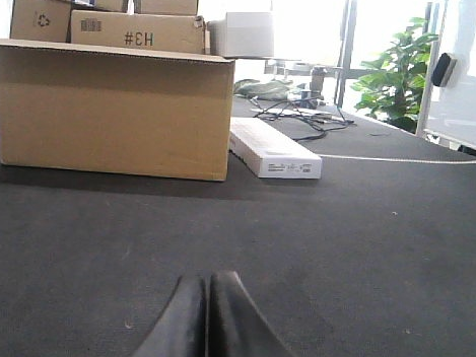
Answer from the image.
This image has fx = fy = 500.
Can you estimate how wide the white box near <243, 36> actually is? 73 millimetres wide.
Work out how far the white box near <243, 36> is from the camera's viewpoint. About 862 millimetres from the camera.
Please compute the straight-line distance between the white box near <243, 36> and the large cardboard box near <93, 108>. Just about 309 millimetres.
